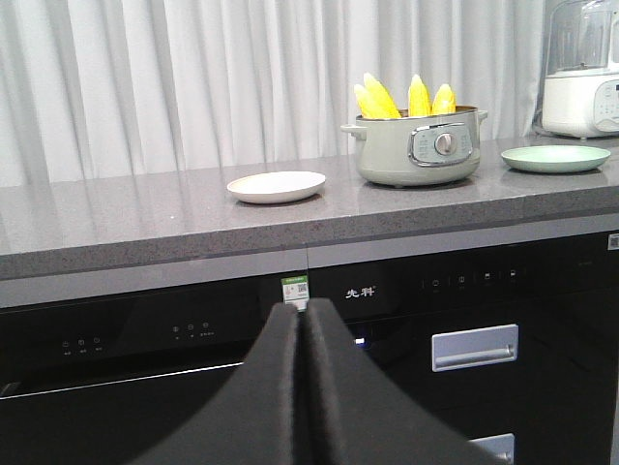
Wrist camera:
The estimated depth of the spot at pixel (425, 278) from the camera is 32.7 inches.
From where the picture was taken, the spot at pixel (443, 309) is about 33.5 inches away.
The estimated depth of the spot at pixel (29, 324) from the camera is 30.1 inches.
